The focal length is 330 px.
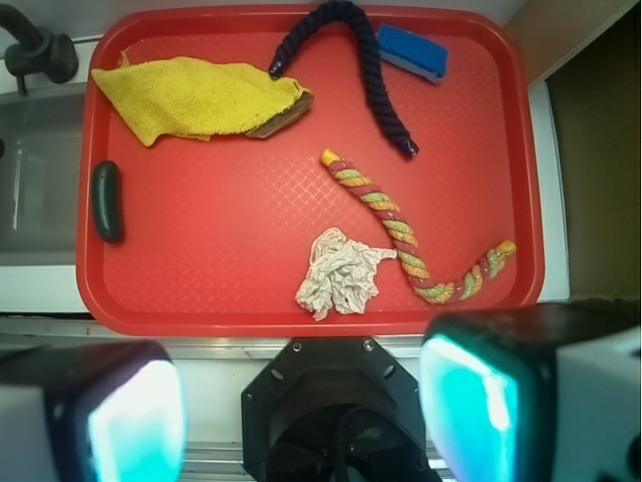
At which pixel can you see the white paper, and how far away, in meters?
(340, 272), 0.256 meters

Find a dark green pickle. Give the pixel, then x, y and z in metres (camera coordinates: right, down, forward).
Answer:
[106, 200], at (-0.163, -0.037, 0.266)

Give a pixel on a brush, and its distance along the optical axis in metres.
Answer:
(282, 115), 0.278 metres

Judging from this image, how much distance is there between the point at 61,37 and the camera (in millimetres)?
277

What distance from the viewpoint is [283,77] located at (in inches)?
11.40

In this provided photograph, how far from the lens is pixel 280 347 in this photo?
0.904 feet

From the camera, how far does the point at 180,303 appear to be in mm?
280

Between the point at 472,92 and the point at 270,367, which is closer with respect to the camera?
the point at 270,367

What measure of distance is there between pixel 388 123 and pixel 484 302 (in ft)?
0.580

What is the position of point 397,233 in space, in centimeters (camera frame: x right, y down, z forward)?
(7.8, -1.0, 27.8)

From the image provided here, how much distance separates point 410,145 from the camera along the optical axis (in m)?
0.288

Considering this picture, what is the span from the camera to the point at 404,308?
275 mm

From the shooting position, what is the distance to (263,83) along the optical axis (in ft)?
0.953

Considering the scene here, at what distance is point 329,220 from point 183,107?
154 mm

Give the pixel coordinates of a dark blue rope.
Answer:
(372, 71)

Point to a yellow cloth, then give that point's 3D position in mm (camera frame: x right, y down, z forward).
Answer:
[192, 98], at (-92, -120, 266)

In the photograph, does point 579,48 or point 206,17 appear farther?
point 206,17

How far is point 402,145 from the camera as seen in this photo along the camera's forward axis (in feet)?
0.949

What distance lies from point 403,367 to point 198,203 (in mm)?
216

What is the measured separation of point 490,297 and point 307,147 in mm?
207

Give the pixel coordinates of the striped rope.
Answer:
(411, 236)

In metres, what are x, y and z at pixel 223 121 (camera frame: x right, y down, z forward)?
(-0.069, -0.105, 0.276)
